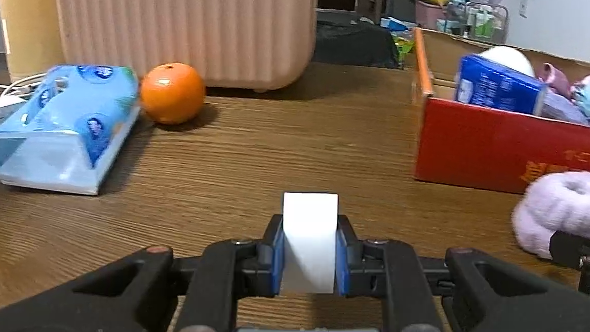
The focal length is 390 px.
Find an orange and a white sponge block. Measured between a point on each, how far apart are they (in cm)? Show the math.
Orange: pixel (172, 92), depth ≈ 33.4 cm
White sponge block: pixel (310, 228), depth ≈ 13.4 cm
Difference across the image ≈ 14.3 cm
Depth difference = 33.4 - 13.4 = 20.0 cm
Distance = √(difference across the image² + depth difference²) = √(14.3² + 20.0²) = 24.6 cm
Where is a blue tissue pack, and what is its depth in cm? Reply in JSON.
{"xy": [66, 125], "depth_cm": 23.2}
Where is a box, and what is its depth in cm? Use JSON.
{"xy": [517, 146], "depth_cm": 25.8}
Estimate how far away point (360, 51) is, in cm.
117.0
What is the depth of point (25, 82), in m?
0.398
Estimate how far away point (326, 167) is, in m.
0.307
